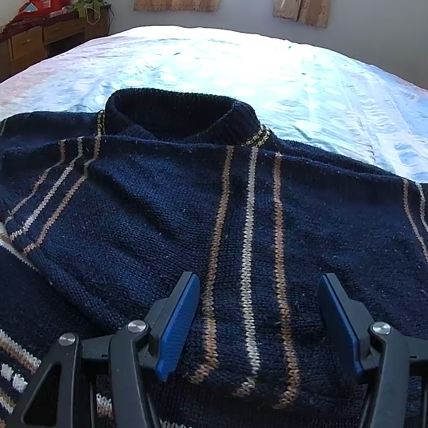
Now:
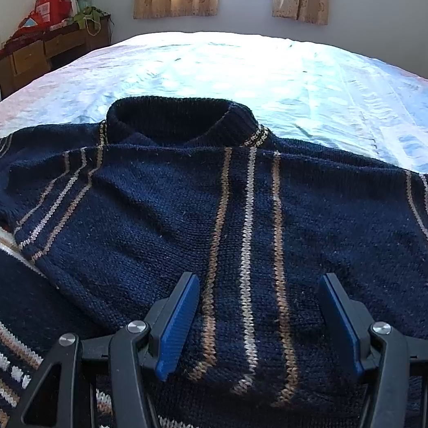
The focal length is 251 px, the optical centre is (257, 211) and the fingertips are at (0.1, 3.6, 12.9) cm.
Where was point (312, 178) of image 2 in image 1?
[313, 180]
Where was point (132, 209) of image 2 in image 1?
[131, 204]
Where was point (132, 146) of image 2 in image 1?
[131, 138]
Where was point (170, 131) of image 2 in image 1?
[170, 126]
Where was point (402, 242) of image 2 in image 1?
[399, 249]
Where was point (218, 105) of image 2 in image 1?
[220, 102]
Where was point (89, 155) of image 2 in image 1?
[86, 145]
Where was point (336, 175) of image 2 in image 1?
[336, 179]
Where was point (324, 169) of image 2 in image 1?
[325, 172]
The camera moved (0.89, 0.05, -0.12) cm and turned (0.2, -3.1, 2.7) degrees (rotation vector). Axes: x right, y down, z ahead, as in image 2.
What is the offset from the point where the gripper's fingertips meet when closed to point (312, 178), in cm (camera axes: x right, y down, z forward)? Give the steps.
In image 1: (313, 180)
Lens distortion: small
Corrected for the turn = (313, 180) rotated by (-0.2, 3.1, -2.7) degrees = (326, 178)
Shift in x = 326 − 312 = 14 px
Pixels from centre = 326 − 257 = 69 px
Depth = (focal length × move right − pixels from centre × move ahead) / shift = (251 × 0.89 − 69 × (-0.12)) / 14 = (223.39 − (-8.28)) / 14 = 231.67 / 14 = 16.5 cm
Right of the camera ≈ 3.7 cm
Down from the camera ≈ -2.3 cm
Offset = (right, down, depth) − fingertips = (3.7, -2.3, 16.5) − (0.1, 3.6, 12.9) = (3.6, -5.9, 3.6) cm
Would the fingertips close on that exact spot? no
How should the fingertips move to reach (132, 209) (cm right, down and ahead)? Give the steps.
In image 1: (131, 204)
Lens distortion: noticeable, but triangulation still works here
Corrected for the turn = (131, 204) rotated by (-0.2, 3.1, -2.7) degrees = (147, 211)
Shift in x = 147 − 132 = 15 px
Pixels from centre = 147 − 257 = -110 px
Depth = (focal length × move right − pixels from centre × move ahead) / shift = (251 × 0.89 − (-110) × (-0.12)) / 15 = (223.39 − 13.2) / 15 = 210.19 / 15 = 14.0 cm
Right of the camera ≈ -7.6 cm
Down from the camera ≈ -0.1 cm
Offset = (right, down, depth) − fingertips = (-7.6, -0.1, 14.0) − (0.1, 3.6, 12.9) = (-7.7, -3.7, 1.1) cm
Would the fingertips close on that exact spot? no
